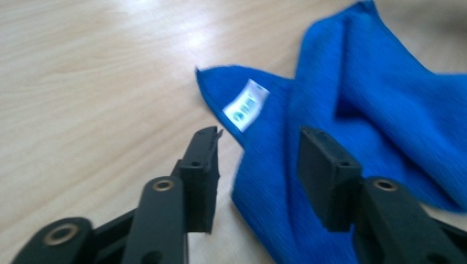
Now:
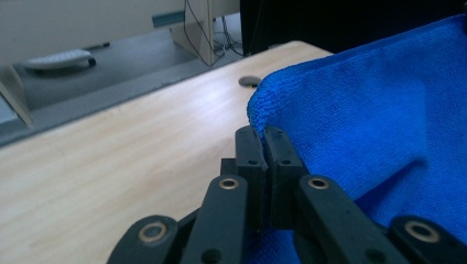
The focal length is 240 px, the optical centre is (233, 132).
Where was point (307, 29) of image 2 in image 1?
out of view
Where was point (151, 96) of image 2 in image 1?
out of view
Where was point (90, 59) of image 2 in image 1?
out of view
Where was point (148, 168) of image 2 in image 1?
[96, 10]
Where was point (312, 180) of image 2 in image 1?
on the gripper
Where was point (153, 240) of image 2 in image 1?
on the gripper
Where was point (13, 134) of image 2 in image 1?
out of view
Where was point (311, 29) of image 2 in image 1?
out of view
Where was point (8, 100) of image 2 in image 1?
out of view
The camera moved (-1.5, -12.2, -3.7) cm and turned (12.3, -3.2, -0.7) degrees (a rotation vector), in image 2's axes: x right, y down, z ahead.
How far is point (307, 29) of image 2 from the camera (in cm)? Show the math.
Match in image 1: out of view, so can't triangulate
Estimated depth ≈ 137.4 cm
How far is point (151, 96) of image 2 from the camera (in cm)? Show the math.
Match in image 1: out of view, so can't triangulate
Estimated depth ≈ 43.9 cm
